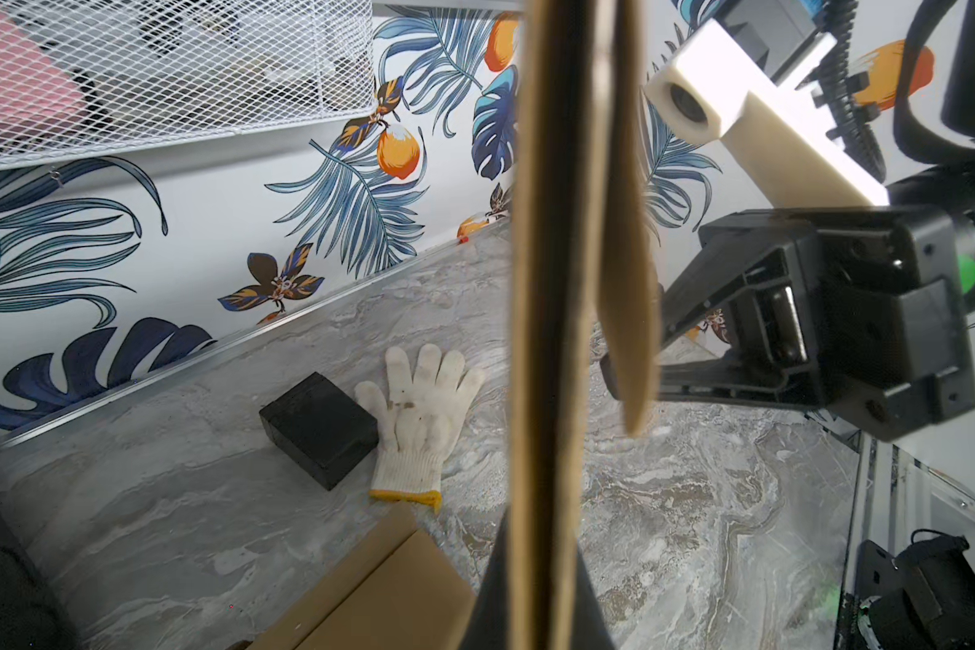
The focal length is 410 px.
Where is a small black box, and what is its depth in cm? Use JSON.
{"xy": [320, 427], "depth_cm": 43.9}
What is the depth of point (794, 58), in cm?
15.8
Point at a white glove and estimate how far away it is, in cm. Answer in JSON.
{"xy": [422, 412], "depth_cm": 51.9}
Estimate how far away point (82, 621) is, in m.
0.326
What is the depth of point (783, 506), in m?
0.541
